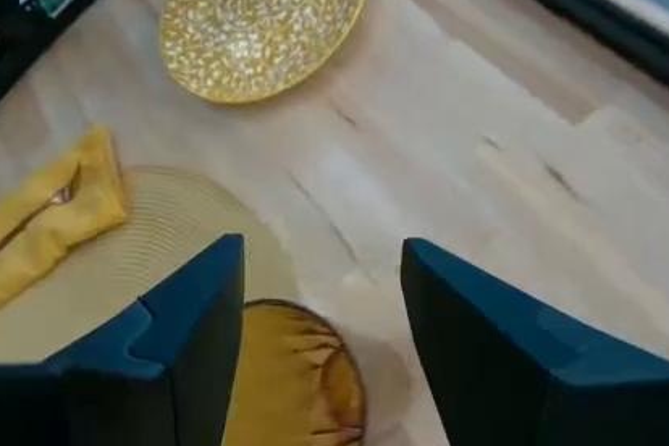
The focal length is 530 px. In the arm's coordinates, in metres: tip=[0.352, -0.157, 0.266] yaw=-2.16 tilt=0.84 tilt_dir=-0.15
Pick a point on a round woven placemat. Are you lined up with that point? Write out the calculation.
Round woven placemat: pixel (186, 210)
Going straight down, the gripper lands at: (475, 339)
Gap right in the picture ≈ -0.230 m
Gap up in the picture ≈ 0.116 m
Picture right, in the arm's axes = (cos(yaw), sin(yaw)) = (cos(-2.16), sin(-2.16)) = (-0.556, -0.831)
Picture up, in the arm's axes = (-sin(yaw), cos(yaw)) = (0.831, -0.556)
Move = gap right × picture right + gap up × picture up = -0.230 × (-0.556, -0.831) + 0.116 × (0.831, -0.556) = (0.224, 0.127) m
Goal = tip + move = (0.352, -0.157) + (0.224, 0.127) = (0.576, -0.030) m
Distance to move = √(0.224² + 0.127²) = 0.257 m
Lined up (within 0.02 m)? 0.257 ≥ 0.02, so no
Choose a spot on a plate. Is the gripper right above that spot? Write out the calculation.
Plate: pixel (254, 29)
Going straight down, the gripper lands at: (475, 339)
Gap right in the picture ≈ -0.159 m
Gap up in the picture ≈ 0.281 m
Picture right, in the arm's axes = (cos(yaw), sin(yaw)) = (cos(-2.16), sin(-2.16)) = (-0.556, -0.831)
Picture up, in the arm's axes = (-sin(yaw), cos(yaw)) = (0.831, -0.556)
Move = gap right × picture right + gap up × picture up = -0.159 × (-0.556, -0.831) + 0.281 × (0.831, -0.556) = (0.322, -0.024) m
Goal = tip + move = (0.352, -0.157) + (0.322, -0.024) = (0.674, -0.181) m
Distance to move = √(0.322² + (-0.024)²) = 0.323 m
Lined up (within 0.02 m)? 0.323 ≥ 0.02, so no
